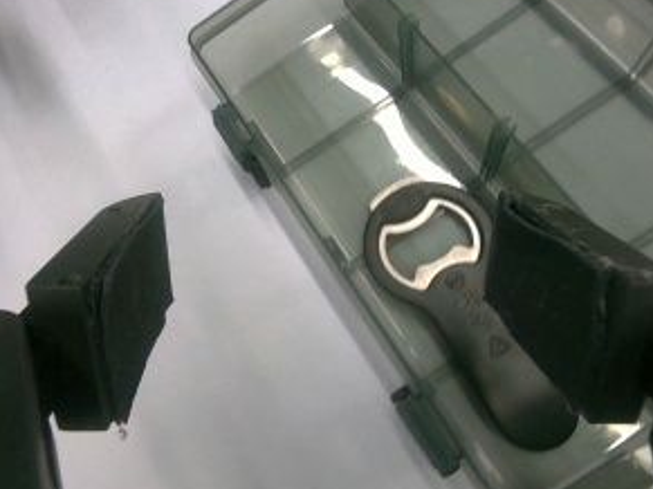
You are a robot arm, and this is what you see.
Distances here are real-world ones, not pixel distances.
Estimate the distance that separates point 402,95 and point 84,48. Roughly is fine.
I get 165 millimetres.
Quick check: how far is point 191,277 from point 113,463? Roughly is fine.
Roughly 78 millimetres.
Farther one, point 113,463 or point 591,402?
Point 113,463, it's more distant.
How far away does point 191,277 sit from the point where this was shot? Roughly is fine.
About 198 millimetres.
Estimate the camera's range to point 598,97. Roughly is fine.
Close to 186 millimetres.
Camera distance of point 84,48? Roughly is fine.
I'd say 240 millimetres.
